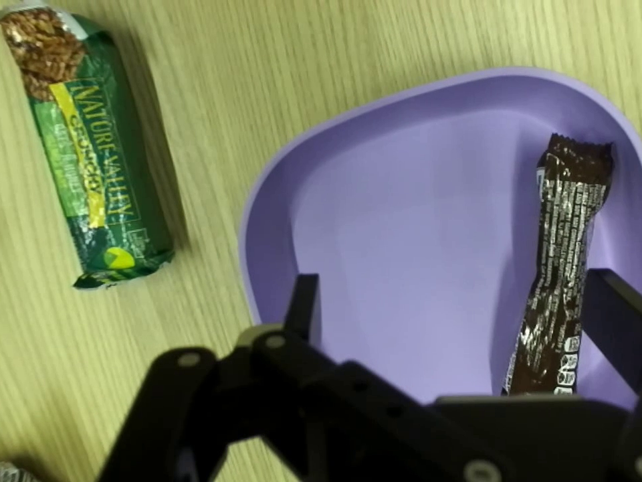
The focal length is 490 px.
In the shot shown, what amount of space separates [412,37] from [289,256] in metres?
0.119

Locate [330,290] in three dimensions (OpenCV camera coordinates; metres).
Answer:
(0.005, 0.026, 0.252)

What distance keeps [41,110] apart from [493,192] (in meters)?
0.212

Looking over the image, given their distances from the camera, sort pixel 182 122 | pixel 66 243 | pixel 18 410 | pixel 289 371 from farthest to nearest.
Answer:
pixel 18 410, pixel 66 243, pixel 182 122, pixel 289 371

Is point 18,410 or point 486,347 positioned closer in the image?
point 486,347

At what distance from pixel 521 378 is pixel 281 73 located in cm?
18.2

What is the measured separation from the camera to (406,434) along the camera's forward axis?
0.250 ft

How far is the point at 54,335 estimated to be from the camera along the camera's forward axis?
11.18 inches

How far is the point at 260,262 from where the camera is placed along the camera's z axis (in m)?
0.233

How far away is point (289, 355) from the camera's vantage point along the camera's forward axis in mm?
107

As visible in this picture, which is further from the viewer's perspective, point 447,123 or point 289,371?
point 447,123

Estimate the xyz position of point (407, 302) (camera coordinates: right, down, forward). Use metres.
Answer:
(0.045, 0.031, 0.248)

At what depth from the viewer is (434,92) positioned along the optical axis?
0.198 metres

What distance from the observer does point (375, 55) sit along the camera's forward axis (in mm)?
225

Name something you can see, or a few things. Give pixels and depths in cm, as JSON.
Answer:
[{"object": "purple dish", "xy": [396, 235], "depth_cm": 24.1}]

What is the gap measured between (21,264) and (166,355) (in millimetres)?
209

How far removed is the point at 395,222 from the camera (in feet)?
0.786

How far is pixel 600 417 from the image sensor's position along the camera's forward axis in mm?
85
